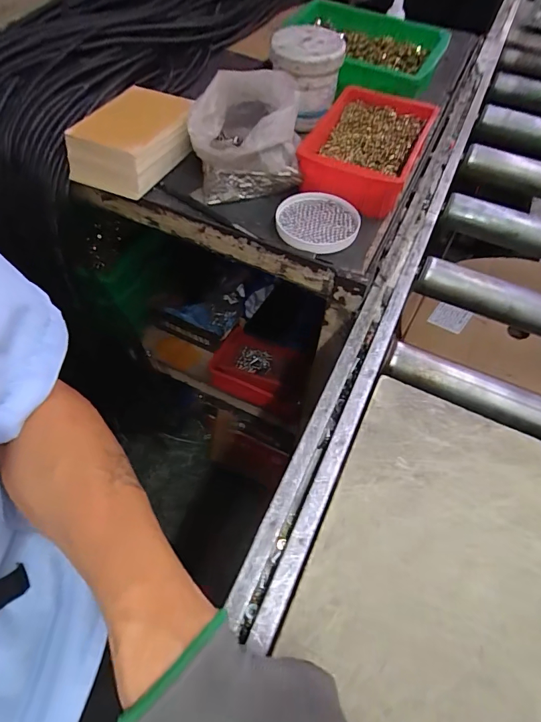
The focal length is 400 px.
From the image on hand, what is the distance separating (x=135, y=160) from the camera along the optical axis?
45.3 centimetres

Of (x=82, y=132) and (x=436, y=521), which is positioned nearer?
(x=436, y=521)

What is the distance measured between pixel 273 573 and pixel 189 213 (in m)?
0.40

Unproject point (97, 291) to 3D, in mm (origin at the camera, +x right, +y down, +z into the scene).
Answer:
(-289, -117, 673)

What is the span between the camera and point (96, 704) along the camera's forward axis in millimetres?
427

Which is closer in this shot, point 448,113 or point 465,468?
point 465,468

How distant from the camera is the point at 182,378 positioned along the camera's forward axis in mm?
832

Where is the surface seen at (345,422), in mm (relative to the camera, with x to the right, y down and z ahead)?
(69, 56, 367)

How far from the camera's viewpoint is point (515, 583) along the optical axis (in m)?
0.30

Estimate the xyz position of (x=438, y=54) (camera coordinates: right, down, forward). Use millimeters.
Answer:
(241, -439, 578)

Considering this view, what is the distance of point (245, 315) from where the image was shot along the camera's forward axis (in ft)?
2.72

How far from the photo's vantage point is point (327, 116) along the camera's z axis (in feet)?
1.79

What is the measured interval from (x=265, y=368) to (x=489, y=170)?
20.04 inches

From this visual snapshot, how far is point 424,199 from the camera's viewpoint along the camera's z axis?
0.54 metres

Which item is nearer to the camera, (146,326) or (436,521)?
(436,521)

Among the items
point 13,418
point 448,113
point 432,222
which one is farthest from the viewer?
point 448,113

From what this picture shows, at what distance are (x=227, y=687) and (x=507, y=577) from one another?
0.745 ft

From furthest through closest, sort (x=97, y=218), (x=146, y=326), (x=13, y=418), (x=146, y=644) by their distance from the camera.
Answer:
(x=146, y=326) > (x=97, y=218) > (x=13, y=418) > (x=146, y=644)

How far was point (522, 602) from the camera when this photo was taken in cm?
29.5

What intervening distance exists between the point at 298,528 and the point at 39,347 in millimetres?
240

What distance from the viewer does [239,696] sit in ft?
0.63

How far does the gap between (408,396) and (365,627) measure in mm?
194

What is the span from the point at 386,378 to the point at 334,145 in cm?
33.1
